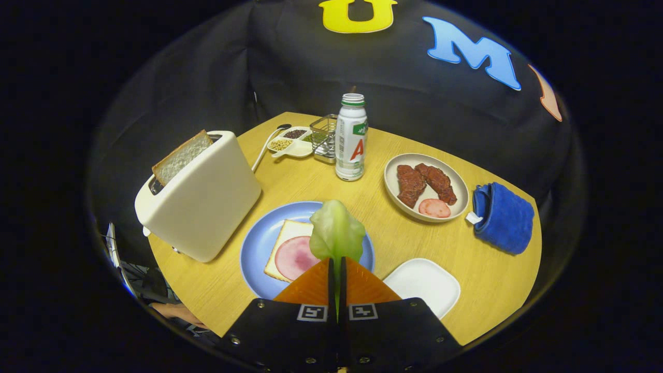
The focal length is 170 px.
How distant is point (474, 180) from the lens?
1.117 feet

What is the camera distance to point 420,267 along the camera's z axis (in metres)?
0.206

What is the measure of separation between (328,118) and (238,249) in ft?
1.303

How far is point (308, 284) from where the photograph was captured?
92 mm

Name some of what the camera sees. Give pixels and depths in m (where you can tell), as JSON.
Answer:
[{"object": "leafy greens", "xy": [336, 233]}, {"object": "blue plate", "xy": [258, 242], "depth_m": 0.241}, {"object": "bread", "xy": [294, 229], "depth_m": 0.254}]

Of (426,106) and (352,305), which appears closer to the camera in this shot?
(352,305)

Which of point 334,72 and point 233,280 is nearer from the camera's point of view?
point 233,280

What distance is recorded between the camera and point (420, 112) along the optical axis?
17.70 inches

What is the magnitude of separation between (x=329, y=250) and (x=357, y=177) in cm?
24.4

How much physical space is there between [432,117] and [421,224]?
16.64 inches

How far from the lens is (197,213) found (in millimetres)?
179

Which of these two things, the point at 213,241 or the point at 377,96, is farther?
the point at 377,96

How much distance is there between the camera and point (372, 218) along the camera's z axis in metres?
0.292

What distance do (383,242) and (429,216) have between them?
9.3 cm

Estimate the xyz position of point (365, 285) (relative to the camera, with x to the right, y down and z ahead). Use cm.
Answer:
(1.9, 7.2, 8.9)

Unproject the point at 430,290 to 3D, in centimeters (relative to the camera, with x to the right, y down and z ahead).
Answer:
(14.4, 17.8, 17.7)

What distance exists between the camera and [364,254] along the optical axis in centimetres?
22.1

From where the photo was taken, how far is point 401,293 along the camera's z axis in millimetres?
181
